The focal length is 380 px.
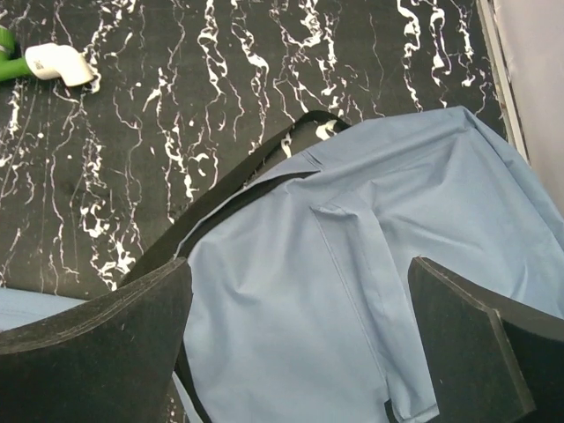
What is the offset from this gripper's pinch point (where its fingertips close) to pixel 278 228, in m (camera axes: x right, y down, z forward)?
(-0.011, -0.004, 0.229)

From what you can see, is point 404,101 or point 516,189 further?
point 404,101

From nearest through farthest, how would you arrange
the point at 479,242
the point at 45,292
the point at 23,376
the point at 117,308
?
the point at 23,376 < the point at 117,308 < the point at 479,242 < the point at 45,292

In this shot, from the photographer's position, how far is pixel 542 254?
372 mm

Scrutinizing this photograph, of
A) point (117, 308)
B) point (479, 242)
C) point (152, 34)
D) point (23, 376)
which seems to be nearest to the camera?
point (23, 376)

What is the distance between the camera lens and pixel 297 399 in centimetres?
36.8

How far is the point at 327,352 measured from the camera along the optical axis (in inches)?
14.75

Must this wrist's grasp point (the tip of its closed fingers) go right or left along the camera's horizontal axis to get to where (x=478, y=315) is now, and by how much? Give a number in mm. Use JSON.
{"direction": "right", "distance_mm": 39}

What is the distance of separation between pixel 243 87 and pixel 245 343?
32.1 cm

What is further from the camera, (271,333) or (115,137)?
(115,137)

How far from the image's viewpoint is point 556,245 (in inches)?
14.63

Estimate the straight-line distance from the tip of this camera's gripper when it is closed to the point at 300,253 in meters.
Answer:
0.23

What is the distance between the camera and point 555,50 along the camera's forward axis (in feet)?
1.46

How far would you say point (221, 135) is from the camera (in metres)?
0.49

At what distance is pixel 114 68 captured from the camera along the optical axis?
51.8 cm

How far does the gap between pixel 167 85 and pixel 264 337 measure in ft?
1.14

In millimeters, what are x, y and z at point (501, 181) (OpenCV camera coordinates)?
(231, -31, 386)

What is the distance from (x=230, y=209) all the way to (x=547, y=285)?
328 mm

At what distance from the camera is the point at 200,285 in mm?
354

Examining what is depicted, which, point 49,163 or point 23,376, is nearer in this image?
point 23,376

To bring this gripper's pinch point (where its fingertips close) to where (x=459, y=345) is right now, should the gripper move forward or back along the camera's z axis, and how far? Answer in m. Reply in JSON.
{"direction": "back", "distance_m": 0.051}

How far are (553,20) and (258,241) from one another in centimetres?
44.5

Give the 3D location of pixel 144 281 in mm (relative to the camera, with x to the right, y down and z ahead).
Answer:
(-41, 21, 117)

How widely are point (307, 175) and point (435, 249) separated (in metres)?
0.15

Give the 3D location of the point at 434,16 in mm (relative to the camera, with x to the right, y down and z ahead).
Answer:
(216, -275, 525)

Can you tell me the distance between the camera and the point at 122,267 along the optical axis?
0.46 m

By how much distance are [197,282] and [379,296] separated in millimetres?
170
